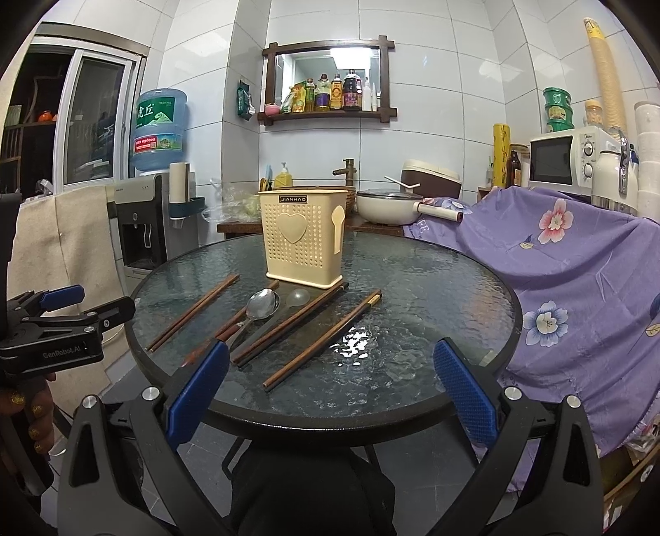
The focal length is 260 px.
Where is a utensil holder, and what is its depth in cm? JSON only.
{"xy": [301, 220], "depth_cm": 39.4}
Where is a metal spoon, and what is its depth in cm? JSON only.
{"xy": [264, 302], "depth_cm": 32.7}
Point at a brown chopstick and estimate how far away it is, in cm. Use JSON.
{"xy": [374, 296], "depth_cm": 37.5}
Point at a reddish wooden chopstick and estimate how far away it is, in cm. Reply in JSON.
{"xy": [230, 280], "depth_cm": 43.6}
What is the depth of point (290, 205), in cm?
39.6
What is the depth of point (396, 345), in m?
0.272
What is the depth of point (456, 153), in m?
1.197
